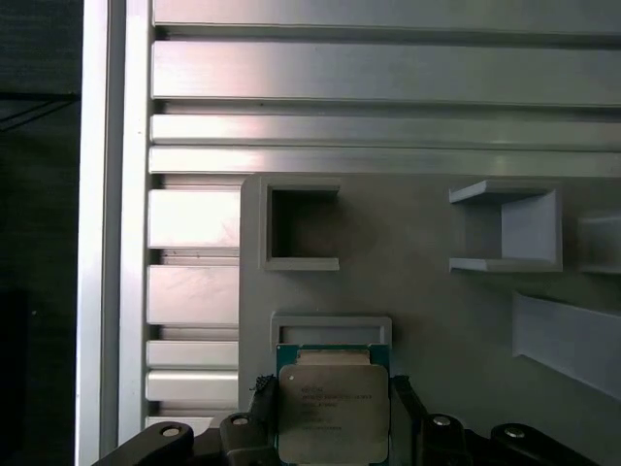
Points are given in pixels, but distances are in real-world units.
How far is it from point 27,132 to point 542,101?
124.5 centimetres

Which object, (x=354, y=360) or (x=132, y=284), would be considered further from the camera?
(x=132, y=284)

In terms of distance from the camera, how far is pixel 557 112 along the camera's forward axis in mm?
208

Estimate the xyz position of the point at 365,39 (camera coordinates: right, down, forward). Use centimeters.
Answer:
(3.1, -10.8, 20.9)

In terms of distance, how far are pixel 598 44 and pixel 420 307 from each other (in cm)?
17.6

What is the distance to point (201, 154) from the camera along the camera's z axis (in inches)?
8.04

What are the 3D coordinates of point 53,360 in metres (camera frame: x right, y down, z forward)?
(-0.679, 0.330, 1.015)

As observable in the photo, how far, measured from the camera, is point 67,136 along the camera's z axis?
104.4cm

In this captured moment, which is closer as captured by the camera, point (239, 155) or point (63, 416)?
point (239, 155)

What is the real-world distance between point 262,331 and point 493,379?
12.1 centimetres

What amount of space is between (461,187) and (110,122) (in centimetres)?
18.8

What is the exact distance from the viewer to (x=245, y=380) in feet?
0.638

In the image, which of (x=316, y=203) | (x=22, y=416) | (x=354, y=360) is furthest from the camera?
(x=22, y=416)

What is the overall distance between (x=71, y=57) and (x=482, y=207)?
123.1 cm

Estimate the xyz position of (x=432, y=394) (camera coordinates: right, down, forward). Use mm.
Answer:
(63, 81, 196)

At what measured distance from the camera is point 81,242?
20.1 cm

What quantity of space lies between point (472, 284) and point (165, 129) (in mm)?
180

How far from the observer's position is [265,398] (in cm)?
13.4

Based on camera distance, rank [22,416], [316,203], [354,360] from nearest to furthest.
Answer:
[354,360]
[316,203]
[22,416]

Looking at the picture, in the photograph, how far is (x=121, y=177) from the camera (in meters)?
0.204

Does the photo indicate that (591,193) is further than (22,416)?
No

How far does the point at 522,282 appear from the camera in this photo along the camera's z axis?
198 mm

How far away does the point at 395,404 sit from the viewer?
5.41 inches
